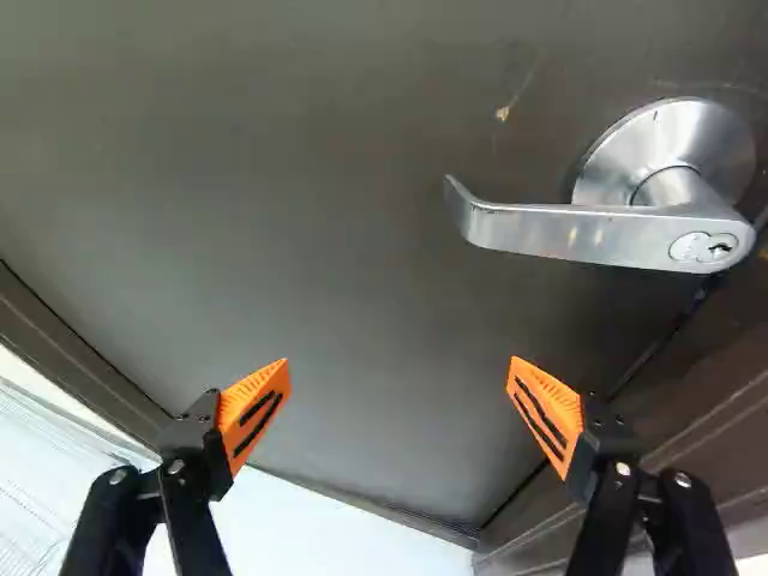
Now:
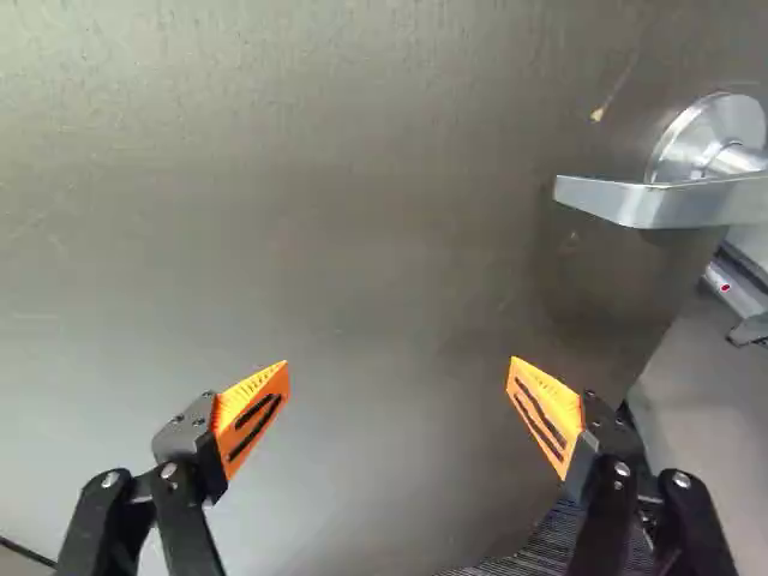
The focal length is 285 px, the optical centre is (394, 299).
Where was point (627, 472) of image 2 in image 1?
on the gripper
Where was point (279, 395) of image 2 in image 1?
on the gripper
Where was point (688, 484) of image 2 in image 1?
on the gripper
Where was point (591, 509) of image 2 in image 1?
on the gripper
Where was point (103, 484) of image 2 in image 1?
on the gripper
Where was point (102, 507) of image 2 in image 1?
on the gripper
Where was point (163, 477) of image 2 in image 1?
on the gripper
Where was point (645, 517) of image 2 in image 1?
on the gripper
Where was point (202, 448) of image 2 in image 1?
on the gripper
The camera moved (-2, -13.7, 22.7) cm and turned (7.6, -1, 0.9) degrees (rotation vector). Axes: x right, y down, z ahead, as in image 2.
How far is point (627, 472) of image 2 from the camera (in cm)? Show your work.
In image 1: it moves with the camera, so can't triangulate
Estimated depth ≈ 10.0 cm
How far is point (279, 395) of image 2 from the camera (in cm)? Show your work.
In image 1: it moves with the camera, so can't triangulate
Estimated depth ≈ 17.1 cm
